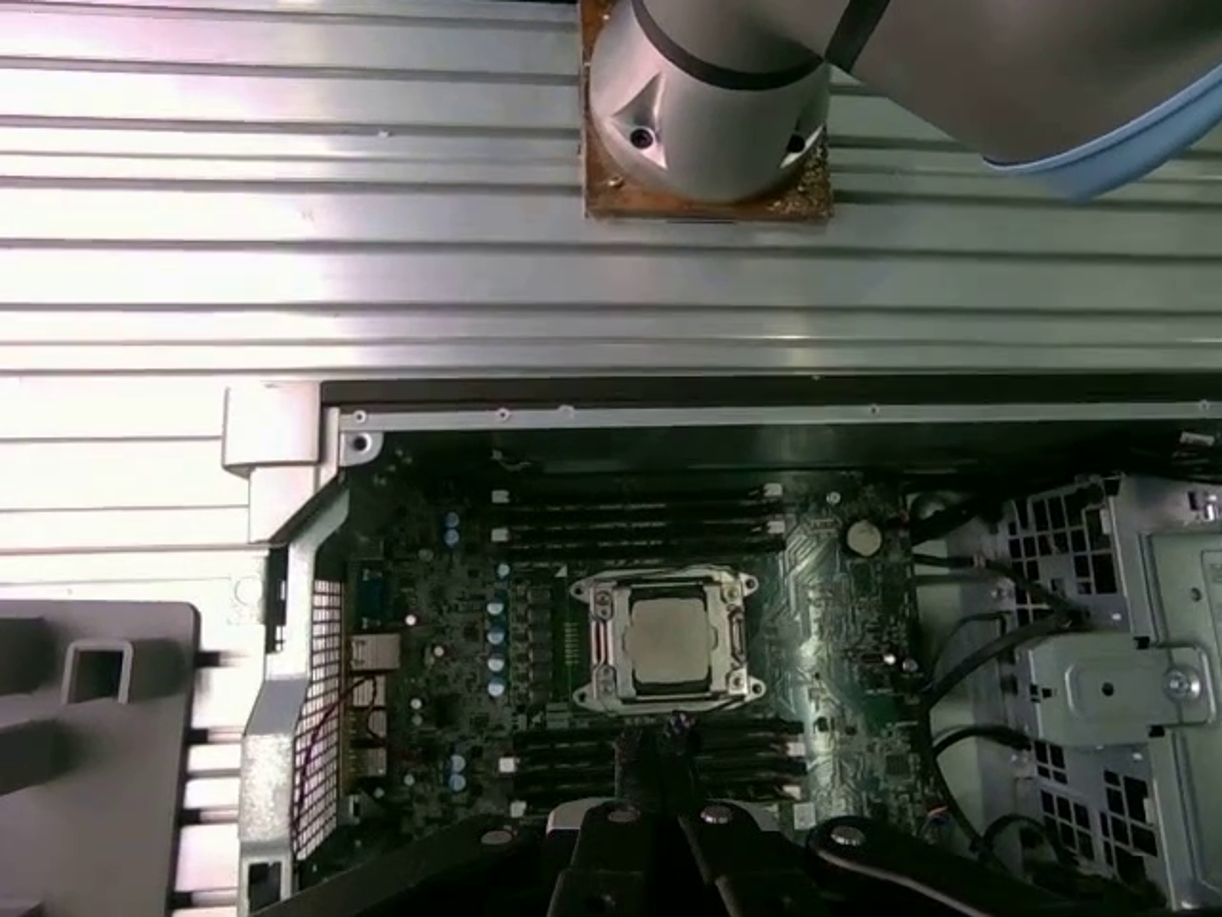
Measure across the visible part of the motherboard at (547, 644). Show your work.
True span ≈ 30.4 cm
Edges: (348, 644), (915, 644)
Span in pixels = 915 − 348 = 567 px
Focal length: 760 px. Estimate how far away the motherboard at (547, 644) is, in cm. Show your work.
Depth = focal length × true span ÷ span in pixels = 760 × 30.4 ÷ 567 = 40.7 cm
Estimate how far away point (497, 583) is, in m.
0.409
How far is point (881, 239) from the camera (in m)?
0.494
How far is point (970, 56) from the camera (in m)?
0.292
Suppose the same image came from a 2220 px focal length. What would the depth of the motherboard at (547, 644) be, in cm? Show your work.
Depth = focal length × true span ÷ span in pixels = 2220 × 30.4 ÷ 567 = 119.0 cm
